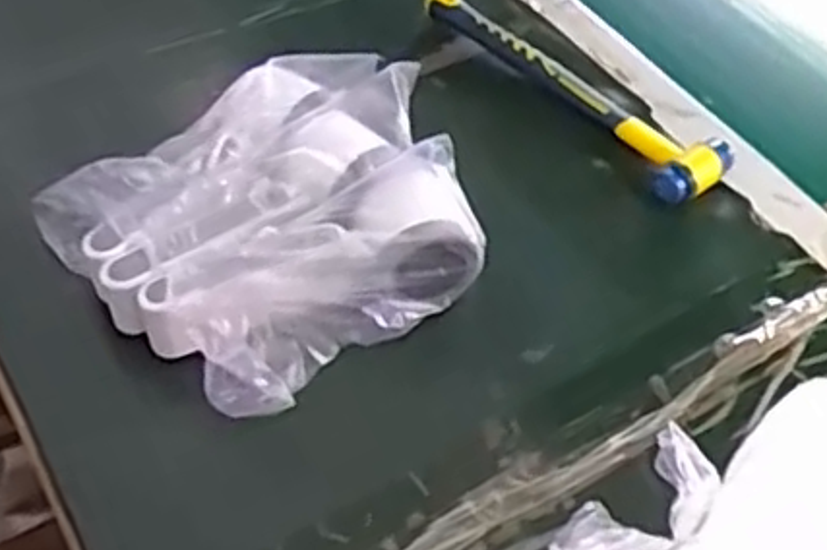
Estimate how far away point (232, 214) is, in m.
0.541
